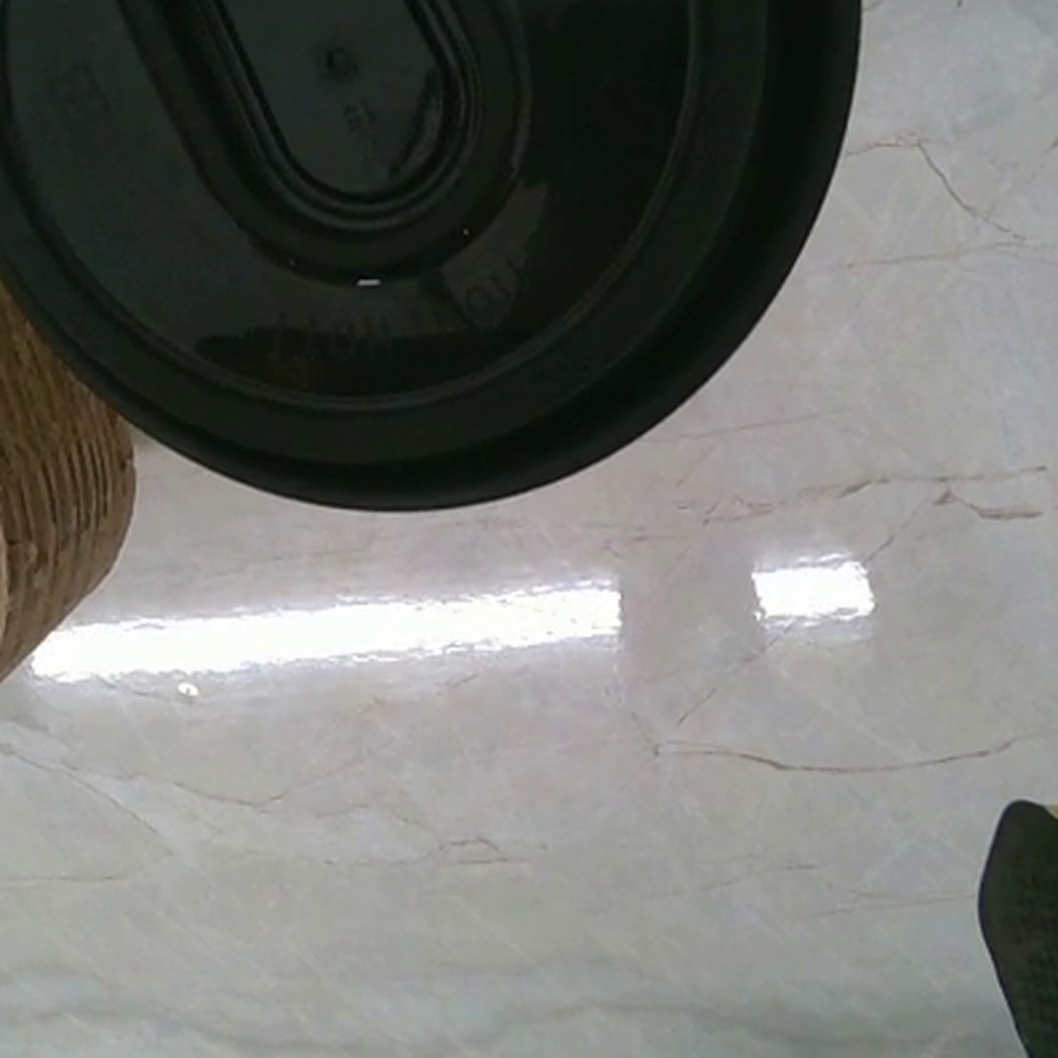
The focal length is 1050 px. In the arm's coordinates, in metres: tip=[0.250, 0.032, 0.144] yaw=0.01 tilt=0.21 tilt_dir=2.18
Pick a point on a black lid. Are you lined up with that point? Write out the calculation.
Black lid: pixel (395, 158)
Going straight down, the gripper lands at: (538, 455)
Gap right in the picture: about -0.007 m
Gap up in the picture: about 0.060 m
Picture right, in the arm's axes = (cos(yaw), sin(yaw)) = (cos(0.01), sin(0.01)) = (1.000, 0.010)
Picture up, in the arm's axes = (-sin(yaw), cos(yaw)) = (-0.010, 1.000)
Move = gap right * picture right + gap up * picture up = -0.007 * (1.000, 0.010) + 0.060 * (-0.010, 1.000) = (-0.008, 0.060) m
New position = tip + move = (0.250, 0.032) + (-0.008, 0.060) = (0.242, 0.092) m
Distance to move = sqrt((-0.008)^2 + 0.060^2) = 0.061 m
Lined up (within 0.02 m)? 0.061 >= 0.02, so no
